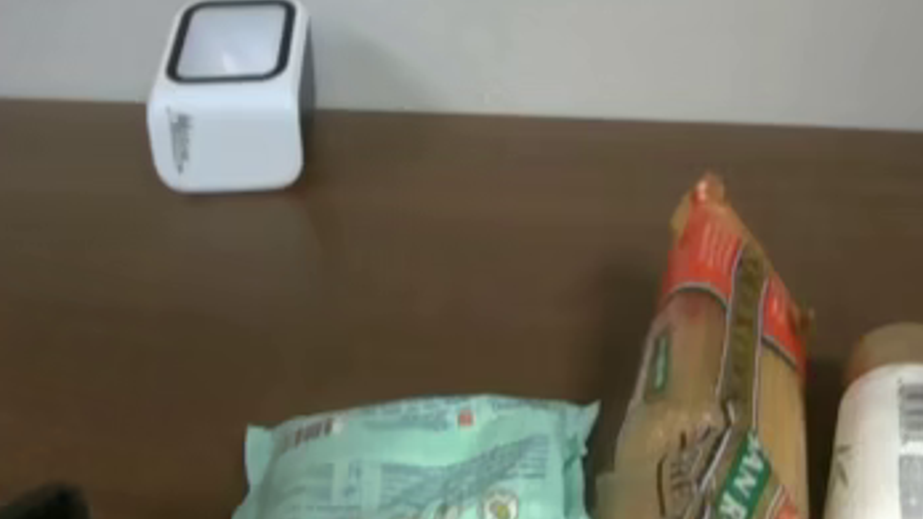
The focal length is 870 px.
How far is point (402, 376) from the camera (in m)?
0.38
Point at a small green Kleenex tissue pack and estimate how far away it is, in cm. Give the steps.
Position in the image: (416, 496)
Opposite edges: (235, 512), (582, 485)
Apparent span = √((582 - 235)² + (512 - 485)²) = 348 px
Physical span ≈ 11.8 cm
Distance = focal length · physical span / apparent span = 870 · 11.8 / 348 = 29.5 cm
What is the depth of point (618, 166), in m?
0.56
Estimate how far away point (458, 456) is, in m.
0.29
